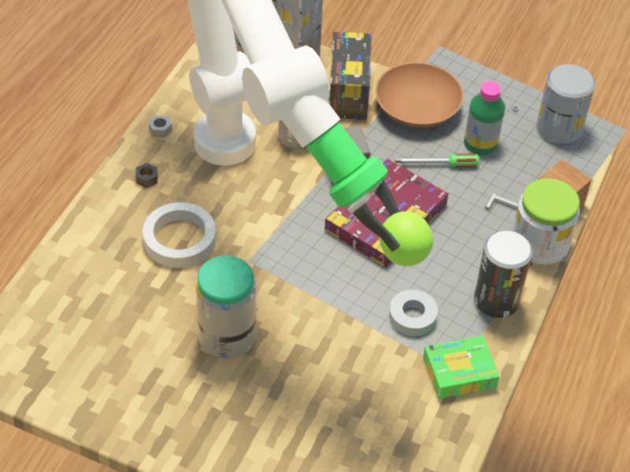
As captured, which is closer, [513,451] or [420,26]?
[513,451]

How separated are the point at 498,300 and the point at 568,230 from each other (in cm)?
15.2

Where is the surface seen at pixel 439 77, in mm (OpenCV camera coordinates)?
(203, -258, 2154)

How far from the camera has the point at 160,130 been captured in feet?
6.78

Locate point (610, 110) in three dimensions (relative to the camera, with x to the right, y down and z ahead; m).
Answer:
(0.771, -0.328, 3.457)

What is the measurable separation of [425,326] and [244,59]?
47.9 cm

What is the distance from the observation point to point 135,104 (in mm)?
3413

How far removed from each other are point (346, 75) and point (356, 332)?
446 mm

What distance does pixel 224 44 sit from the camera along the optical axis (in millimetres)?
1913

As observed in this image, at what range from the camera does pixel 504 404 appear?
1784 mm

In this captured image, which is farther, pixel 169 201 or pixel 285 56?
pixel 169 201

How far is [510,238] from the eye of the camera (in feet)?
5.94

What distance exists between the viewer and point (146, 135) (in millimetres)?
2081

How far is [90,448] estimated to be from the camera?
1.72m

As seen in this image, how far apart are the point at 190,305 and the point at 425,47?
1.88m

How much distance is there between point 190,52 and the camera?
2.21 metres

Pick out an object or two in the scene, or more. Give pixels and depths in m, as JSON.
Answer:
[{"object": "jar", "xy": [226, 307], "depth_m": 1.724}]

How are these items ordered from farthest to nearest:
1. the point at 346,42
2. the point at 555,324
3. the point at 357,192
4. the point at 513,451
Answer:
1. the point at 555,324
2. the point at 513,451
3. the point at 346,42
4. the point at 357,192
